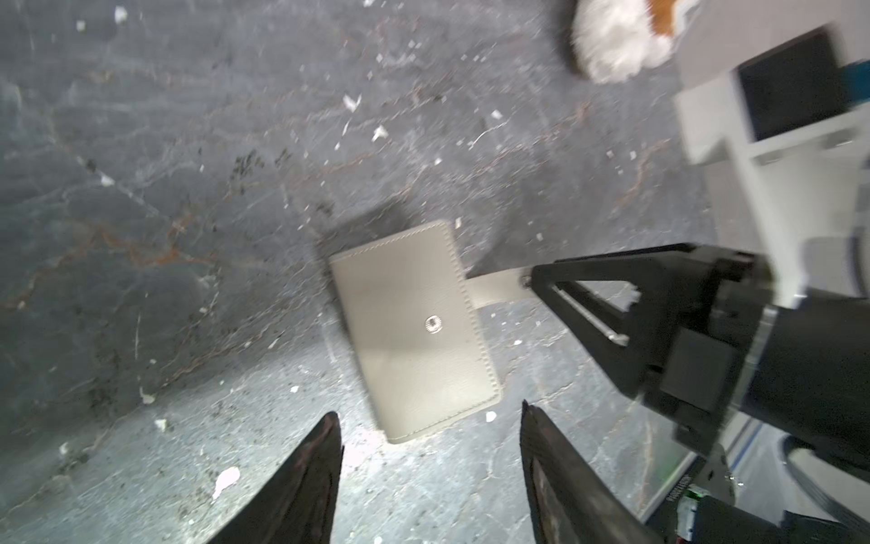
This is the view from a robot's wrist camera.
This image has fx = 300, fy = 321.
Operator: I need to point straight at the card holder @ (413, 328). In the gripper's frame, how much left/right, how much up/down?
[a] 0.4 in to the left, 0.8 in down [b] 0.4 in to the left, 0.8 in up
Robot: a
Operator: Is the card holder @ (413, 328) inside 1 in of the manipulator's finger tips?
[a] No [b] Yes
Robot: a
